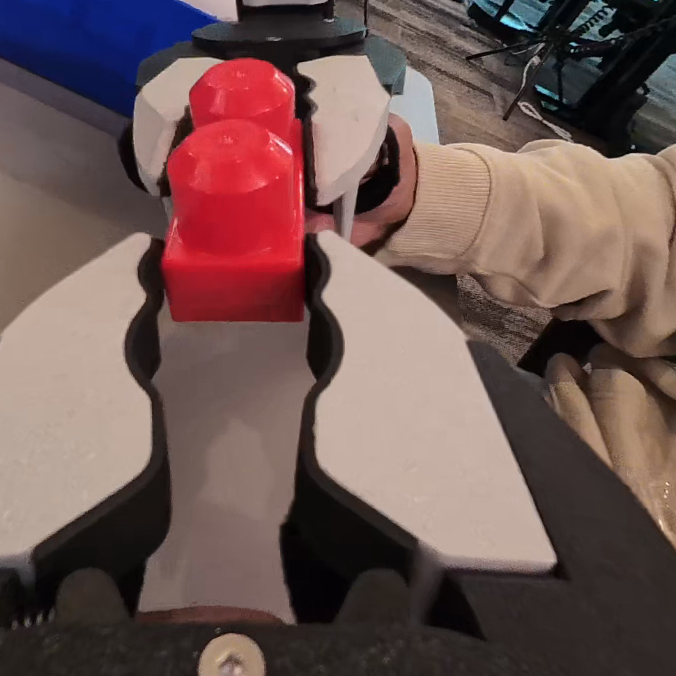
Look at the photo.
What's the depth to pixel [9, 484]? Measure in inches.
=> Looks like 2.6 in.
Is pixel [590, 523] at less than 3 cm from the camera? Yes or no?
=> No.
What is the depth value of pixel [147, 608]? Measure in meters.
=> Depth: 0.222 m.
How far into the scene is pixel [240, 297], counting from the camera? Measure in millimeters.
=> It's roughly 124 mm from the lens.
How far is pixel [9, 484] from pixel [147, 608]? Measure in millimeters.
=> The distance is about 182 mm.
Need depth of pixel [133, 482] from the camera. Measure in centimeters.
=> I'd say 6.8 cm.
